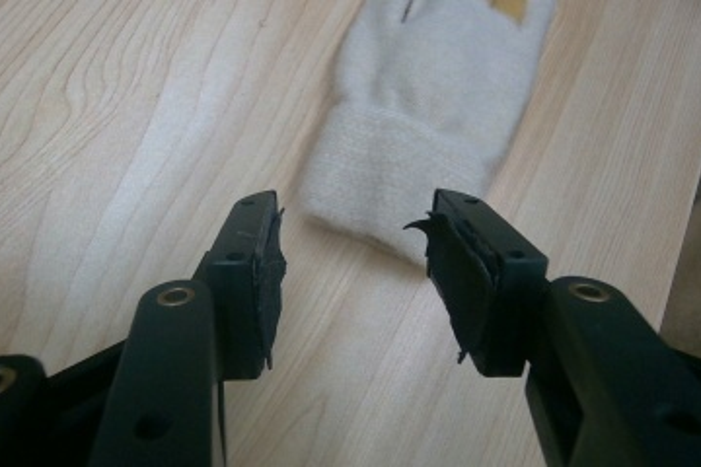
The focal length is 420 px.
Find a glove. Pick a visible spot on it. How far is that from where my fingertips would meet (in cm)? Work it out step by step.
Where the fingertips would meet: at (345, 215), depth ≈ 10.8 cm
Glove: at (441, 55), depth ≈ 18.4 cm
Forward = object depth − fingertip depth = 18.4 − 10.8 = 7.6 cm
Right of the fingertips ≈ 4.5 cm
Down from the fingertips ≈ -7.3 cm
Straight-line distance = √(forward² + right² + down²) = √(7.6² + 4.5² + (-7.3)²) = 11.5 cm
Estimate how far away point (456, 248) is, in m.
0.09
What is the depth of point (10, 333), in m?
0.15
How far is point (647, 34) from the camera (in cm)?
24.6
